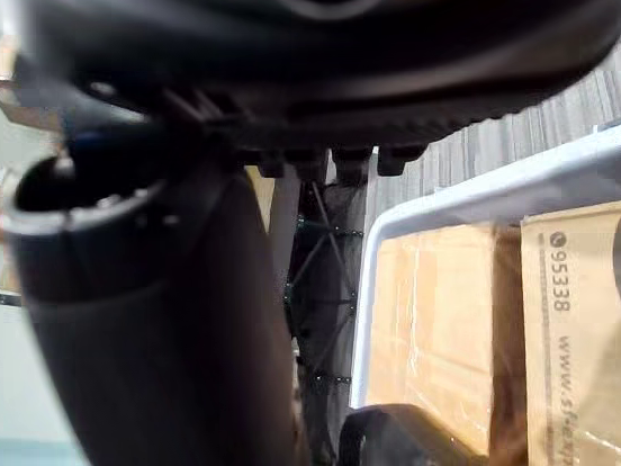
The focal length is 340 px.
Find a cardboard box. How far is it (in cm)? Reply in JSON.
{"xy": [447, 325], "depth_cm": 25.4}
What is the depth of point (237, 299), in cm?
6.2
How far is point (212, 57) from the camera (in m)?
0.050
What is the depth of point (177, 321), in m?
0.053
